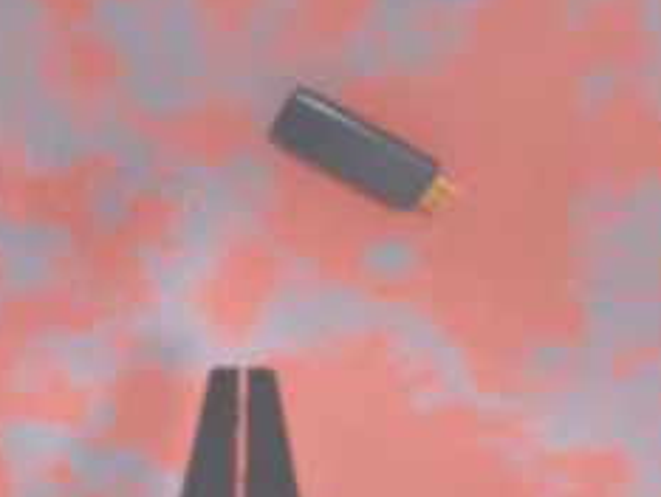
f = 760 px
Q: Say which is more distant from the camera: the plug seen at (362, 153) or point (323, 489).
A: Point (323, 489)
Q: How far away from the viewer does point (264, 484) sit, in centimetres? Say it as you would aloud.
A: Eleven centimetres
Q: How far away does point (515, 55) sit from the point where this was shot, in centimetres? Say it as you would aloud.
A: Seventeen centimetres
